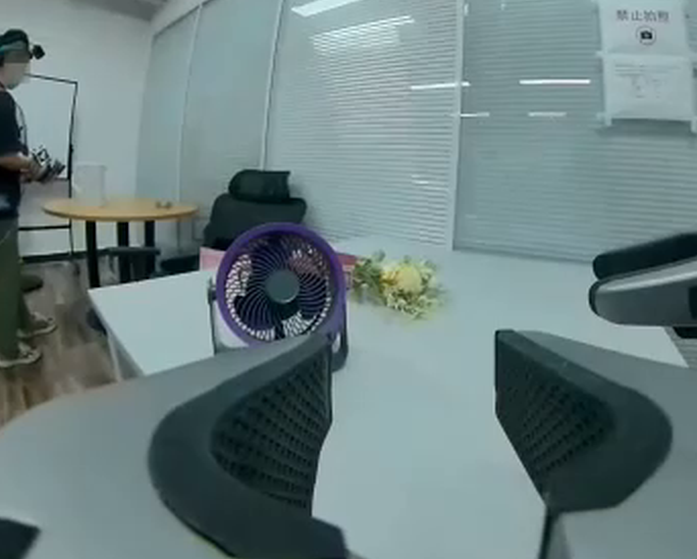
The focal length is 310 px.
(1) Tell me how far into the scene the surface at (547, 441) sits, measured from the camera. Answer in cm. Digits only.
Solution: 7.3
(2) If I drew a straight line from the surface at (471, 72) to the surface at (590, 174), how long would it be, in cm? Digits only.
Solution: 58.6
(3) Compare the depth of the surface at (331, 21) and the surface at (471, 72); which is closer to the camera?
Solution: surface at (471, 72)
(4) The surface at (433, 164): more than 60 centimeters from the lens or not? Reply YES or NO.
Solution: YES
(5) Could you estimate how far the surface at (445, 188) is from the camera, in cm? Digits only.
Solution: 109.2
